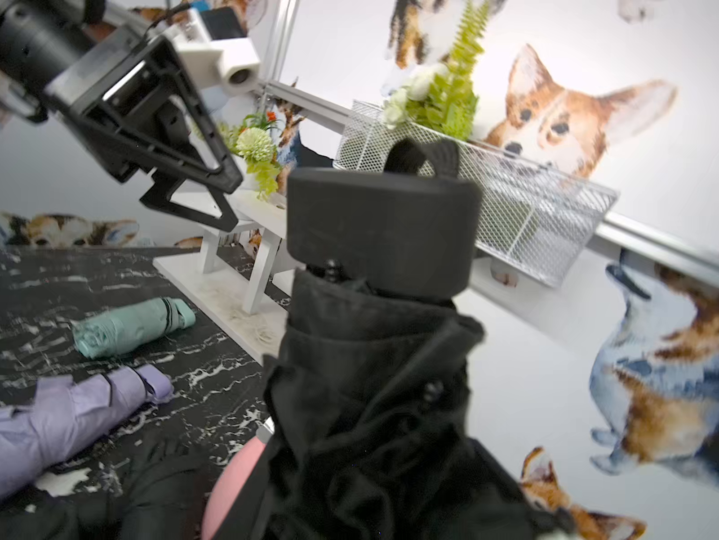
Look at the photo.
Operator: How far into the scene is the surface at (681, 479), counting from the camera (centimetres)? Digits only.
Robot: 42.4
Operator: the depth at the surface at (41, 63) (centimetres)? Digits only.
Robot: 16.9
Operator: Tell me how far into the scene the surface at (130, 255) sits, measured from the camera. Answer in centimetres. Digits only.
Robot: 62.0
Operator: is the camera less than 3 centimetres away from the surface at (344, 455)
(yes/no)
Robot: No
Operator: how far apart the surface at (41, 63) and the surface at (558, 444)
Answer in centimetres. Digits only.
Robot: 70.5
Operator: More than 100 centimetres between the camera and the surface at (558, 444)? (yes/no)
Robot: No
